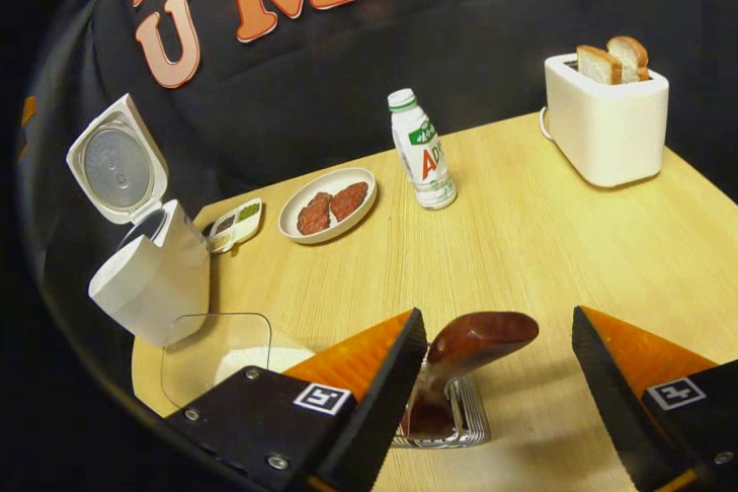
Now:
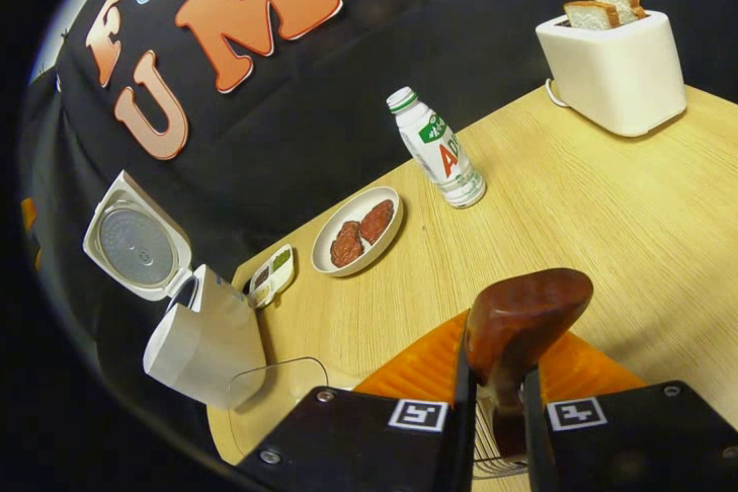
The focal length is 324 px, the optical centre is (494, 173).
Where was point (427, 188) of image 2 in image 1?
[403, 182]
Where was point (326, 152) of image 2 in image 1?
[318, 122]
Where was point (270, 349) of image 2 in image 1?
[216, 297]
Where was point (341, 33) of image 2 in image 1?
[366, 15]
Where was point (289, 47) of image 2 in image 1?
[314, 15]
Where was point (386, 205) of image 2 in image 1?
[361, 186]
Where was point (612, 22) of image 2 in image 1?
[614, 78]
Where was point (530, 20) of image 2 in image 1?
[546, 46]
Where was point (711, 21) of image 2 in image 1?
[719, 88]
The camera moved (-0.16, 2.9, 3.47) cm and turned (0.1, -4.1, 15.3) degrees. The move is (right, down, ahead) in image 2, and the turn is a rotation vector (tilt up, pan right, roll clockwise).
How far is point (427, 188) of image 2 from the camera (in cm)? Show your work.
In image 1: (403, 182)
Lens distortion: small
Corrected for the turn = (403, 182) rotated by (-0.1, 4.1, -15.3) degrees = (433, 203)
Disparity in y = 203 - 188 = 15 px
Pixels from centre = 203 - 173 = 30 px
Depth = (focal length * move down - pixels from centre * move ahead) / disparity = (324 * 2.9 - 30 * 3.47) / 15 = (939.6 - 104.1) / 15 = 835.5 / 15 = 55.7 cm
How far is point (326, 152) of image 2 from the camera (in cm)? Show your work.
In image 1: (318, 122)
Lens distortion: too large to triangulate
Depth ≈ 68.3 cm
